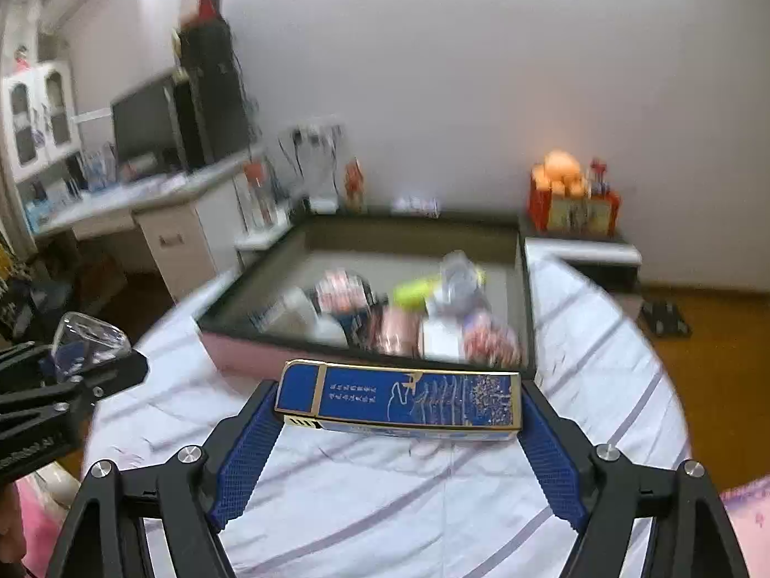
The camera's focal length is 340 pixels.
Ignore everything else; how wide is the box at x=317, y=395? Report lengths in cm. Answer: 2.0 centimetres.
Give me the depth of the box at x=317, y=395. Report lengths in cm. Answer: 9.8 centimetres.
